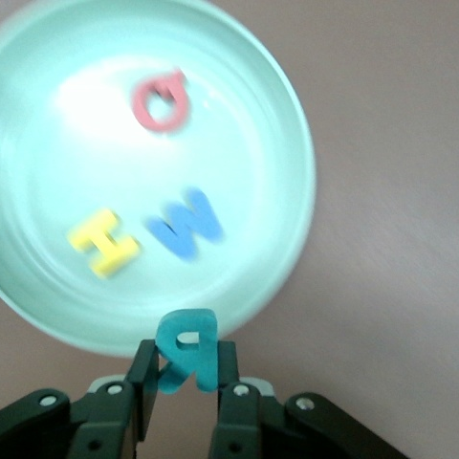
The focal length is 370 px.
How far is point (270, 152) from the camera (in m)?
0.219
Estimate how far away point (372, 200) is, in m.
0.236
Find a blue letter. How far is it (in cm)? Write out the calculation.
Position in the image: (198, 358)
Edge pixels: (185, 309), (188, 376)
Size in the image = sqrt((188 - 185)^2 + (376 - 309)^2) = 67 px
Real size ≈ 2.7 cm
Depth = focal length * real size / size in the image = 370 * 2.7 / 67 = 14.9 cm
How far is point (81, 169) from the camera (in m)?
0.220
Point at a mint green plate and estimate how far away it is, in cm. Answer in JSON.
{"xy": [47, 145], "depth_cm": 21.7}
